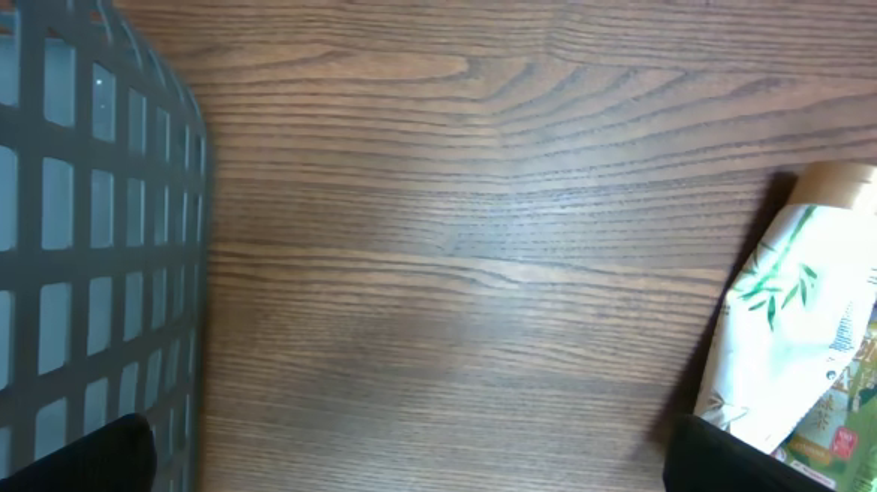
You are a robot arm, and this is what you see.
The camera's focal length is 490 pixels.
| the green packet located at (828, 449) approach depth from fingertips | 12.5 centimeters. |
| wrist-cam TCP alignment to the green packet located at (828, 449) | Right: 23.6 centimeters / down: 13.3 centimeters. |
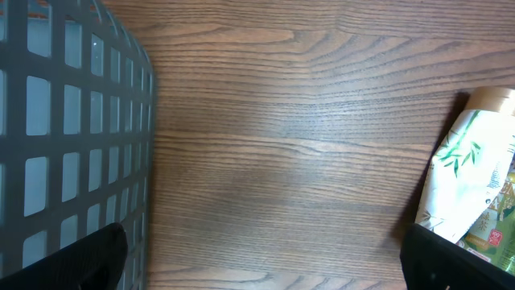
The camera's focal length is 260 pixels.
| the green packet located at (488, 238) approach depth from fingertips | 12.9 centimeters. |
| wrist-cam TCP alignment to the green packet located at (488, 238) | Right: 23.9 centimeters / down: 13.2 centimeters. |
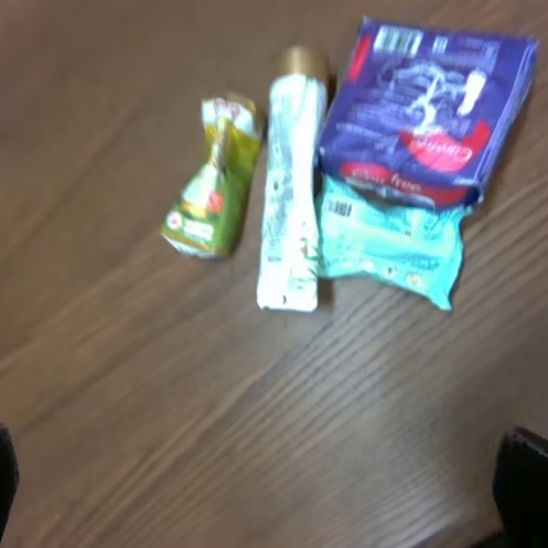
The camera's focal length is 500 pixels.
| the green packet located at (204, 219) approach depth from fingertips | 31.9 centimeters. |
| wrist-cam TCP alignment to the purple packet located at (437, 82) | Right: 12.6 centimeters / up: 4.9 centimeters. |
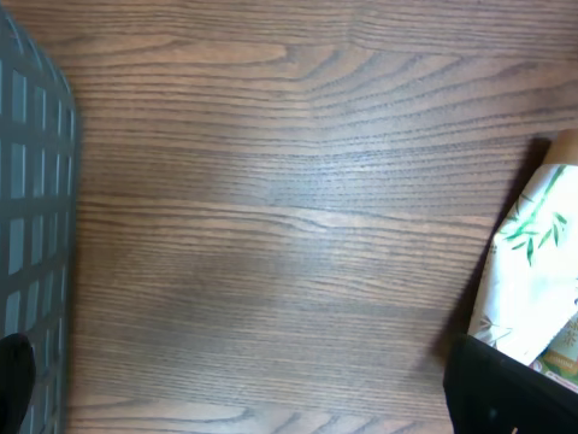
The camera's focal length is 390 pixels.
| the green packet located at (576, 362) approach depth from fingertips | 12.5 centimeters. |
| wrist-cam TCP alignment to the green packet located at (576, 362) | Right: 23.6 centimeters / down: 13.3 centimeters. |
